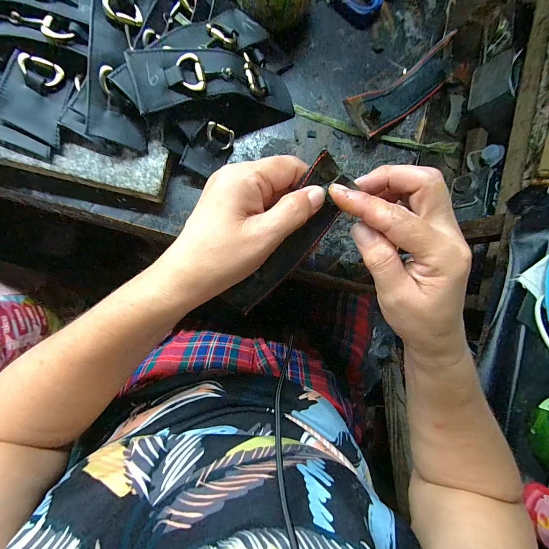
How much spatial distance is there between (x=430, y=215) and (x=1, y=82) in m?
0.31

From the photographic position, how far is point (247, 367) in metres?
0.32

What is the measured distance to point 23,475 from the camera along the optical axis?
19.1 centimetres

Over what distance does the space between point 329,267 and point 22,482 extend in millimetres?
277

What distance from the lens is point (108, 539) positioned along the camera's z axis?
0.15 m

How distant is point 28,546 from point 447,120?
1.55m

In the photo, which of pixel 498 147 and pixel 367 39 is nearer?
pixel 367 39

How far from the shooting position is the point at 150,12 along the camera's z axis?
0.688 ft

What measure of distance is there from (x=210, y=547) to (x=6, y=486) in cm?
13.9

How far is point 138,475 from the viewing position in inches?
7.29

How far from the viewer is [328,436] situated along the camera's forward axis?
277 millimetres

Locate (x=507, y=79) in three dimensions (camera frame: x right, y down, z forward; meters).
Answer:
(0.672, -0.564, 0.798)

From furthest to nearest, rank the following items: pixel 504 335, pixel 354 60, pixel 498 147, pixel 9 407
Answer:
pixel 498 147 → pixel 504 335 → pixel 354 60 → pixel 9 407

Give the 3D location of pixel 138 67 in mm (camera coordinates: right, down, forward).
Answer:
(-95, -145, 194)

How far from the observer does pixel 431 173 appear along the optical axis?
0.17 m

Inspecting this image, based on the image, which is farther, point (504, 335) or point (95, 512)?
point (504, 335)

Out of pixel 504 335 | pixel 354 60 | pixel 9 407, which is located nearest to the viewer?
pixel 9 407

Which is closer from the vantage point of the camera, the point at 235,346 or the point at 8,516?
the point at 8,516

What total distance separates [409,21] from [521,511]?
1.572 feet

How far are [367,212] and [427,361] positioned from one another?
0.394 feet

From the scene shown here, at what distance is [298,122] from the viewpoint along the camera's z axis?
0.26m

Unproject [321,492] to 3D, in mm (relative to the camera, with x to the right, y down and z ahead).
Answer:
(34, 157, 199)

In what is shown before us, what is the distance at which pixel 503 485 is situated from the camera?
242 millimetres
